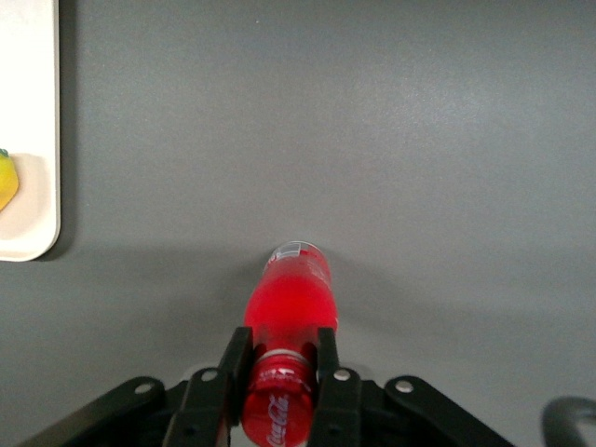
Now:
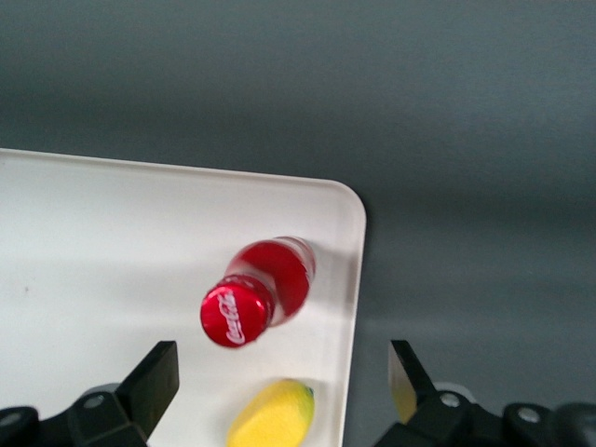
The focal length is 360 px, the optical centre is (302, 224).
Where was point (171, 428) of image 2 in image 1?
out of view
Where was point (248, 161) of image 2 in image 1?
out of view
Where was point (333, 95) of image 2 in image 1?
out of view
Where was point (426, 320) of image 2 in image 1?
[145, 82]
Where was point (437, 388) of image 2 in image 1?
on the gripper
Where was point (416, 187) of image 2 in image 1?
out of view
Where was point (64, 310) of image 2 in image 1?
out of view
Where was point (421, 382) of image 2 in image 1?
on the gripper
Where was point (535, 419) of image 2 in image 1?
on the gripper
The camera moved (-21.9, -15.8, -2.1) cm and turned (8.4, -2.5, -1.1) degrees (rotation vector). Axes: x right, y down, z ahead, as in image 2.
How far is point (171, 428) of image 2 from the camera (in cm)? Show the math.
In image 1: out of view, so can't triangulate
Depth: about 32.5 cm
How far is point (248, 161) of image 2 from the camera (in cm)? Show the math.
In image 1: out of view, so can't triangulate
Depth: about 32.7 cm
